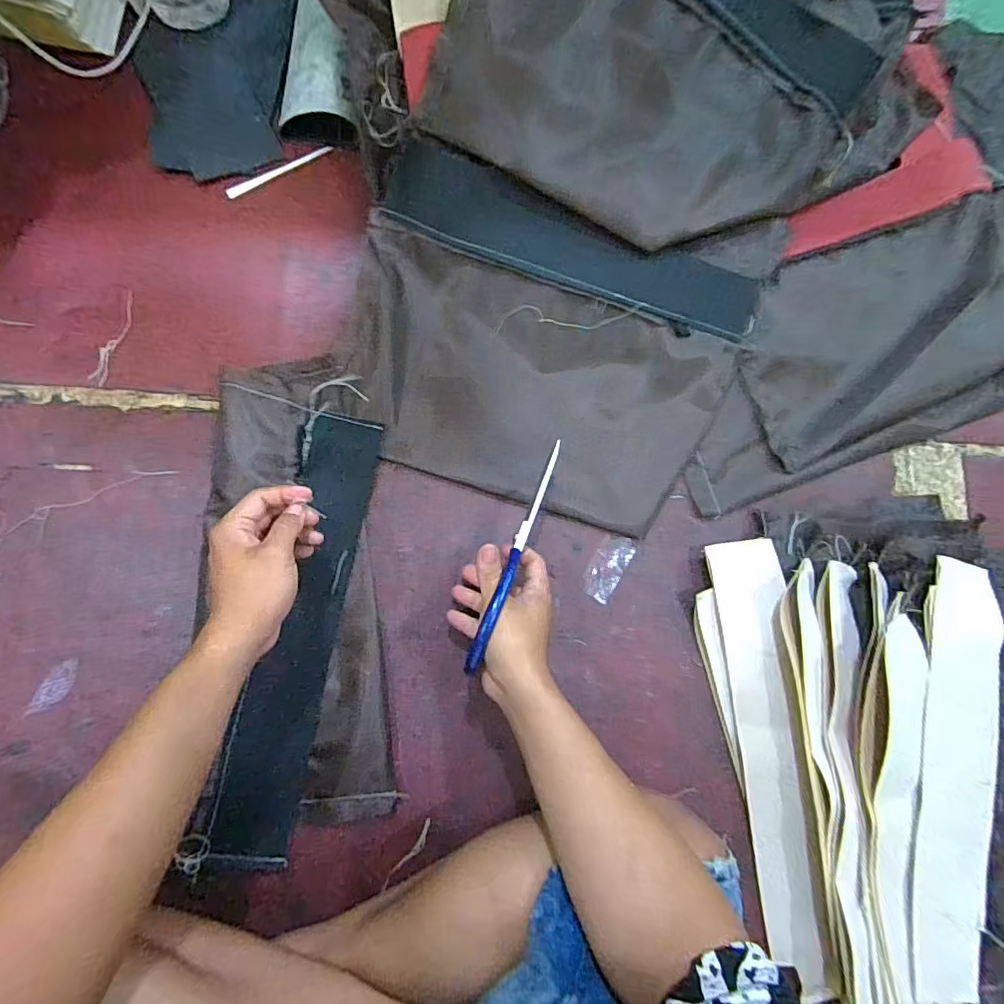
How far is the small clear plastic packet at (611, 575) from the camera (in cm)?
55.3
